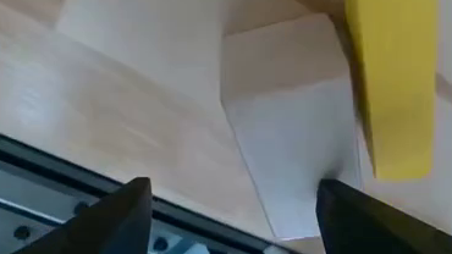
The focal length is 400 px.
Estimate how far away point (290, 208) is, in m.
0.106
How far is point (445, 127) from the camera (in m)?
0.116
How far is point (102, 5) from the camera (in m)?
0.095
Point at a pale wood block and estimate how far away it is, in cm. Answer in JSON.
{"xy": [287, 101], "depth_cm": 8.3}
